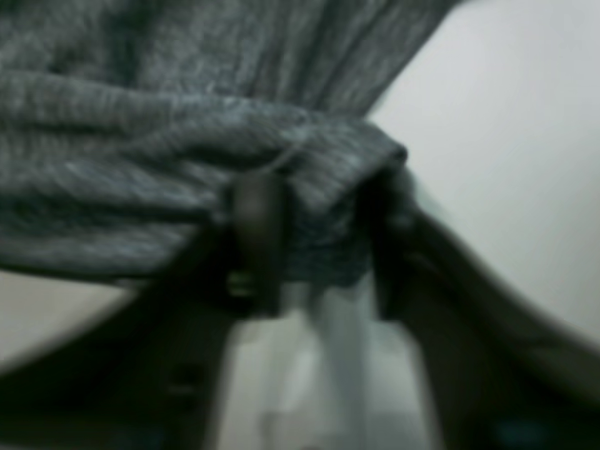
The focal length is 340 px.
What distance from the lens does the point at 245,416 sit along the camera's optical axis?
0.418 ft

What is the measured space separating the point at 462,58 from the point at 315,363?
0.407 ft

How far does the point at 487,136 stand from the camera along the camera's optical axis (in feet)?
0.396

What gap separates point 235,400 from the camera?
0.128m

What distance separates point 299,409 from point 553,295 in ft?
0.338

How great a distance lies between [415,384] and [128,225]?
11.6 cm

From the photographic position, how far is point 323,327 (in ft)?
0.410

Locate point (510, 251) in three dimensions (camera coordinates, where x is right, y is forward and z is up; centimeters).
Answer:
(7.8, 12.1, -1.0)

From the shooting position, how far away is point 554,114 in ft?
0.391

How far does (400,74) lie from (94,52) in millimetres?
104

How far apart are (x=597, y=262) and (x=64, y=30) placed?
204mm

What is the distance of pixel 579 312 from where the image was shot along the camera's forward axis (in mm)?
120

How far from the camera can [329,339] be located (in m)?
0.125

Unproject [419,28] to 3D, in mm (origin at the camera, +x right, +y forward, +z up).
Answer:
(43, 118, 70)

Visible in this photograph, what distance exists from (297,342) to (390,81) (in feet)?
0.324

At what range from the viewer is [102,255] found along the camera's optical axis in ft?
0.397

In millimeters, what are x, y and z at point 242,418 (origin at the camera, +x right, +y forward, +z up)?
(-21, 128, -71)

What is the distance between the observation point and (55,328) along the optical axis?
0.410 ft
